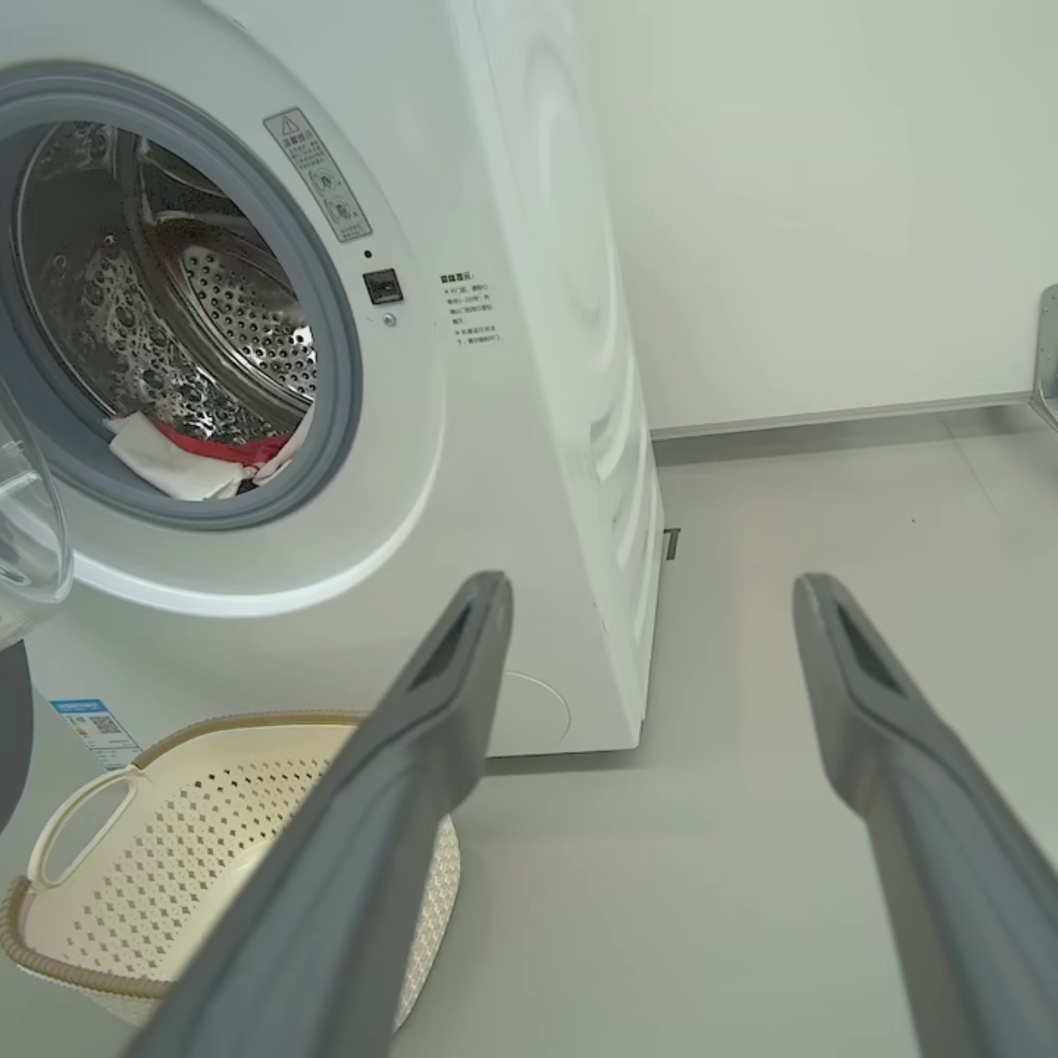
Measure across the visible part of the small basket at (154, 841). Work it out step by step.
Physical size ≈ 21.1 cm
Edges: (54, 981), (244, 716)
Size in pixels = √((244 - 54)² + (981 - 716)²) = 326 px
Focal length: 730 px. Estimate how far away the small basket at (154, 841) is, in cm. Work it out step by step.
Depth = focal length · physical size / size in pixels = 730 · 21.1 / 326 = 47.2 cm
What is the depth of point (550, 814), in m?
0.604
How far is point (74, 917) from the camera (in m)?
0.477
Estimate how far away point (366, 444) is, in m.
0.498
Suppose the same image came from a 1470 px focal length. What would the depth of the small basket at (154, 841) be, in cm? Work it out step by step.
Depth = focal length · physical size / size in pixels = 1470 · 21.1 / 326 = 95.1 cm
